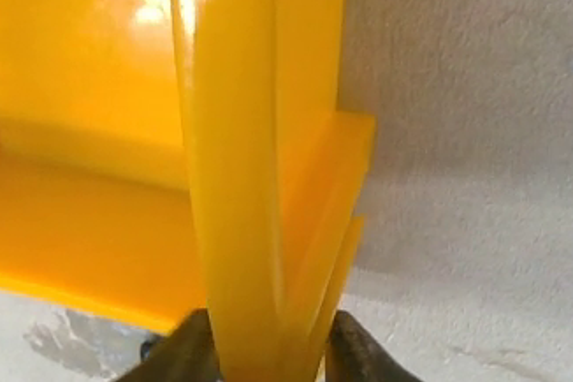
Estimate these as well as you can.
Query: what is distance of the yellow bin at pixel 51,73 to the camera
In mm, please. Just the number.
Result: 174
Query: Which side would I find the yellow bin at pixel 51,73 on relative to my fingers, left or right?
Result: left
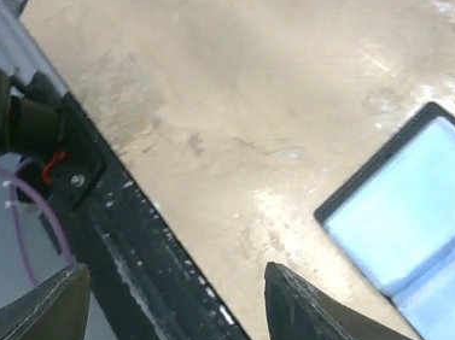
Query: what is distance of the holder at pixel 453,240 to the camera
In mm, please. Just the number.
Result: 266
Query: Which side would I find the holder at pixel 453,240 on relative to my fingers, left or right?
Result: right
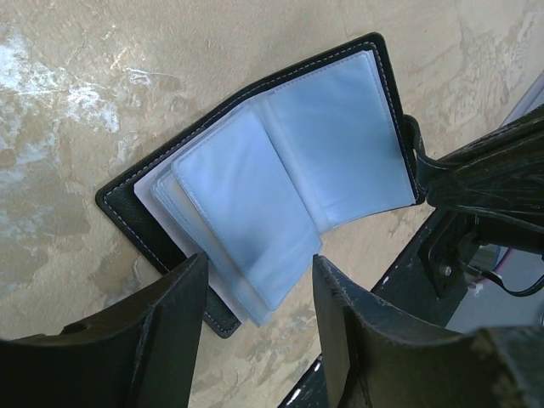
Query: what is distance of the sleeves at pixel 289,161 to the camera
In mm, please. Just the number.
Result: 170
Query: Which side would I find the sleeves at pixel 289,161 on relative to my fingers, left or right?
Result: right
